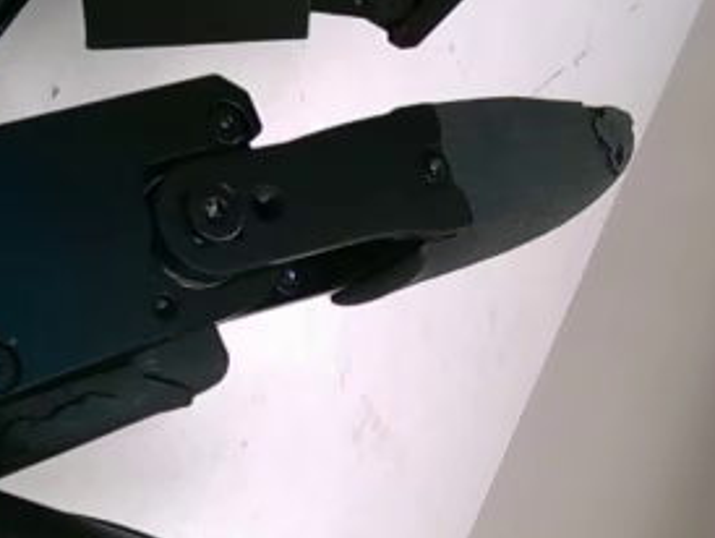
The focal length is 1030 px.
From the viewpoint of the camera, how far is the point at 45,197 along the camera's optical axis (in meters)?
0.082

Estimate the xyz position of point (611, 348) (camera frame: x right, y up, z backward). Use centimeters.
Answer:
(17.4, -5.6, -71.5)

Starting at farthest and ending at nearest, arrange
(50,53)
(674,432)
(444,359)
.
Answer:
1. (674,432)
2. (444,359)
3. (50,53)

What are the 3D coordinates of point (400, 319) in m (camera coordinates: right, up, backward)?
(0.020, -0.025, -0.492)

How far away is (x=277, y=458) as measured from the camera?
1.362 ft

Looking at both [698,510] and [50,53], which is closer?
[50,53]

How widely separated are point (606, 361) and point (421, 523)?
19.5 cm

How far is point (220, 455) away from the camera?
0.374 meters

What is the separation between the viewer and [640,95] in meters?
0.738

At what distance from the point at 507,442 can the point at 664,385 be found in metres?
0.110

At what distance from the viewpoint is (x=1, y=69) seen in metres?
0.240

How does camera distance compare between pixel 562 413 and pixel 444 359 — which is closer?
pixel 444 359

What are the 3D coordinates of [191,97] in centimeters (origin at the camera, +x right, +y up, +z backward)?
(-1.5, 1.5, -9.1)

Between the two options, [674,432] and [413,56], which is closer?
[413,56]

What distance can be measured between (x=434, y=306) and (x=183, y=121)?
44.1 centimetres

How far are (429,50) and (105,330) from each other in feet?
1.247

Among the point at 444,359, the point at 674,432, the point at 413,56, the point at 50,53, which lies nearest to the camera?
the point at 50,53

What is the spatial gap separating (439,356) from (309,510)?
0.129 meters

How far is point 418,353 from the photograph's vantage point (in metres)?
0.524

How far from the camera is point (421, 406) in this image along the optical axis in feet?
1.795

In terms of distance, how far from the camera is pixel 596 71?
64.9cm

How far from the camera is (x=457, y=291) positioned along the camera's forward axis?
548 mm
